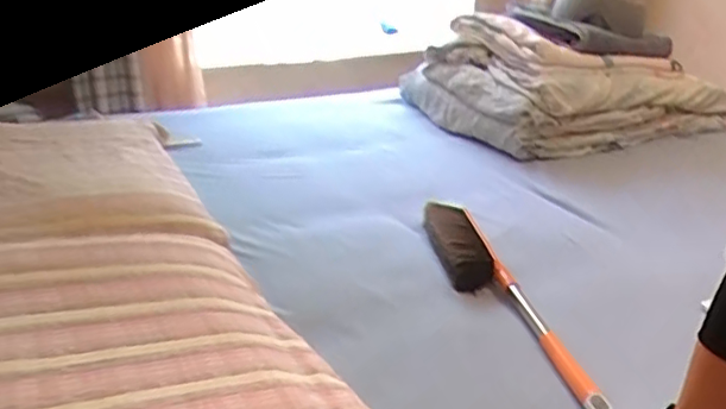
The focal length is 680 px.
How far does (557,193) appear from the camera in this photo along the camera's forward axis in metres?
1.570

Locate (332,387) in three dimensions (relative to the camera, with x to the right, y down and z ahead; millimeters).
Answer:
(-36, 211, 790)

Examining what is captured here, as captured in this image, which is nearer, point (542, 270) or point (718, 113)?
point (542, 270)

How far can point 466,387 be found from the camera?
3.038ft

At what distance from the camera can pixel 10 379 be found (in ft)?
2.335

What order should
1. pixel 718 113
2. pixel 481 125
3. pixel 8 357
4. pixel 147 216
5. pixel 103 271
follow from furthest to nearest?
pixel 718 113 > pixel 481 125 > pixel 147 216 > pixel 103 271 > pixel 8 357

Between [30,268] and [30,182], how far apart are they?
12.81 inches

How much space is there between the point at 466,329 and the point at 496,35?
3.258ft

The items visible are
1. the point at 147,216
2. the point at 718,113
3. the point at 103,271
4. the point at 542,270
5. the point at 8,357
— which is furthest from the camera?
the point at 718,113

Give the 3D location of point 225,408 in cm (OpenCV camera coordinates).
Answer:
(-13.9, 20.6, 69.1)

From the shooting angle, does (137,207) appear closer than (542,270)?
Yes

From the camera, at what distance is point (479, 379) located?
941 millimetres

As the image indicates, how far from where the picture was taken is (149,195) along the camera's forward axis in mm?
1126

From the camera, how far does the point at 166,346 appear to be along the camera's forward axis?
0.782 metres

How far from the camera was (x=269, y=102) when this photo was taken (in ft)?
6.017

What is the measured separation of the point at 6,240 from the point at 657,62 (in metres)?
1.659

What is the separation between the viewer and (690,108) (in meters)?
1.860

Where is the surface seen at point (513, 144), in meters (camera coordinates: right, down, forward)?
(0.363, -0.144, 1.632)

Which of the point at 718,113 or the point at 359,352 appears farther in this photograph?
the point at 718,113

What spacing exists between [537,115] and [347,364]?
0.915 metres

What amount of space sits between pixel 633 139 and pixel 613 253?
0.398 metres

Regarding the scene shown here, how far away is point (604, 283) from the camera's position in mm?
1460

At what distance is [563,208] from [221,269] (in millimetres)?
840
